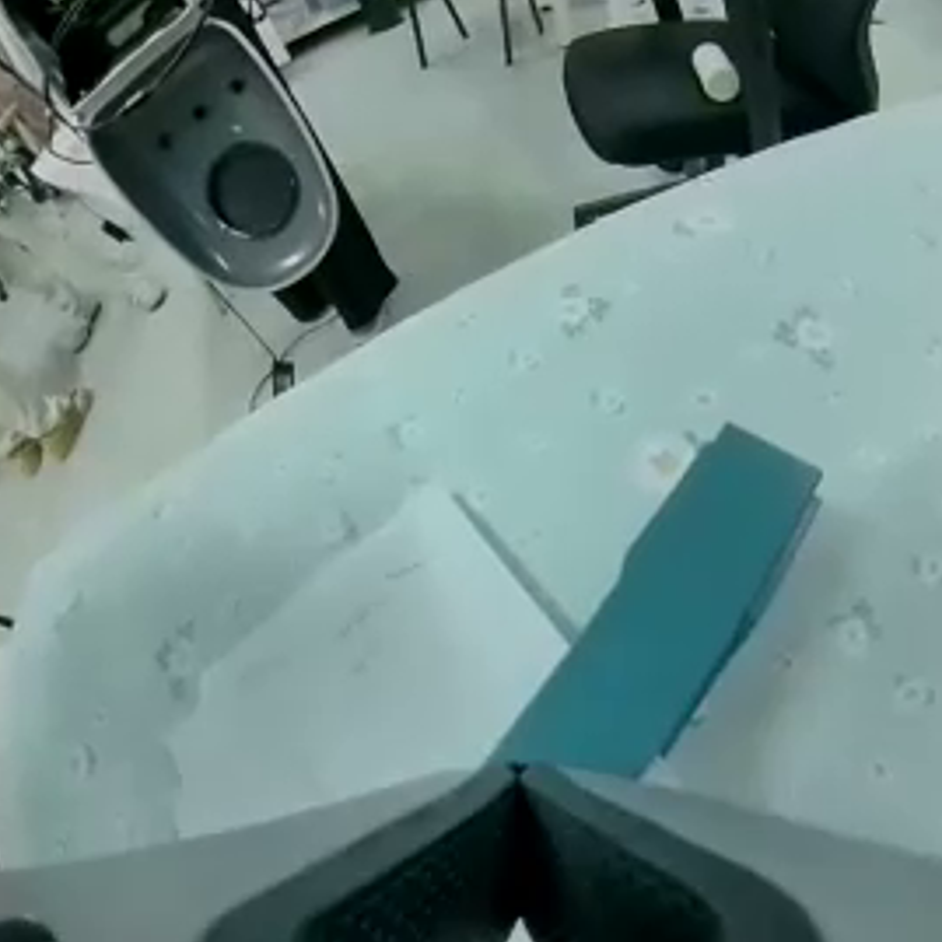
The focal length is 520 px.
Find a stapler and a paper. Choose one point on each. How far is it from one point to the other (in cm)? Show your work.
Stapler: at (670, 590), depth ≈ 11.5 cm
Paper: at (344, 656), depth ≈ 17.7 cm
Gap across the image ≈ 10.3 cm
Depth gap = 17.7 - 11.5 = 6.2 cm
Total distance = √(gap across the image² + depth gap²) = √(10.3² + 6.2²) = 12.0 cm
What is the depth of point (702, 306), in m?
0.200
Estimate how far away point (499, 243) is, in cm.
135.4
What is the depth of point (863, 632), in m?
0.141
